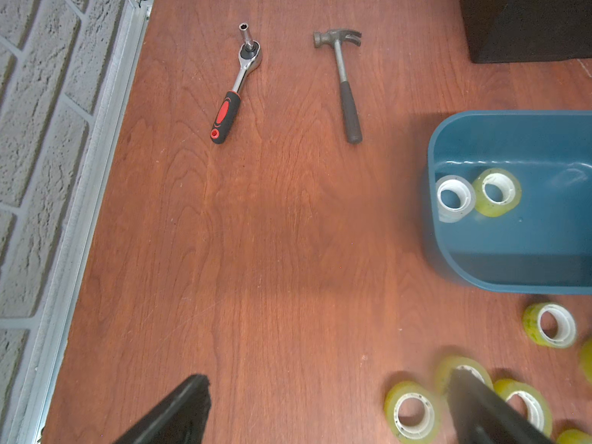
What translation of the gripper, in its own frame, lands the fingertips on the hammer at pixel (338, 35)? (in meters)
Right 0.009 m, up 0.158 m, forward 0.372 m
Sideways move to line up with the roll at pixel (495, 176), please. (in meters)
Right 0.181 m
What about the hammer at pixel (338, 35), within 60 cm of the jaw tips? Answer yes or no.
Yes
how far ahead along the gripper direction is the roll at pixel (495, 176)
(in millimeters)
About 218 mm
